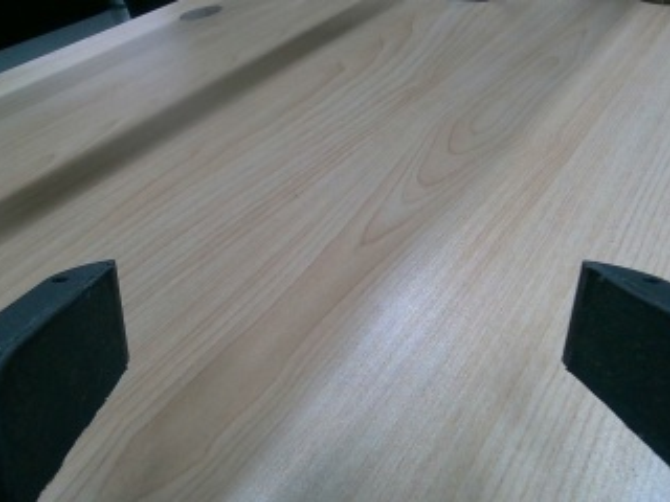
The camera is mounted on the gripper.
less depth (the spot at (24, 331) vs the spot at (350, 57)) = The spot at (24, 331).
the spot at (199, 379) depth value = 142 mm.
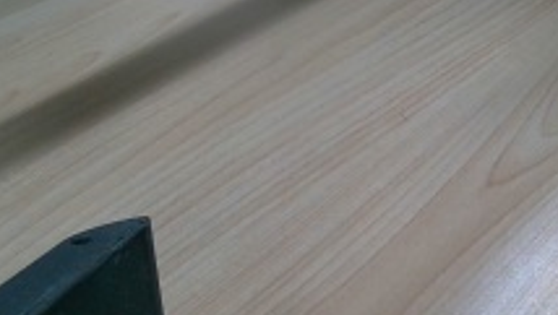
less depth (the spot at (181, 53) vs the spot at (460, 136)) = The spot at (460, 136).
the spot at (340, 40) depth value = 262 mm.
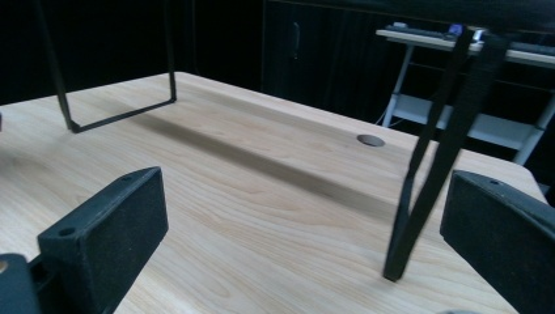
less depth (the spot at (240, 274) vs the spot at (117, 173)) = The spot at (240, 274).
the spot at (293, 230) depth value = 283 mm.
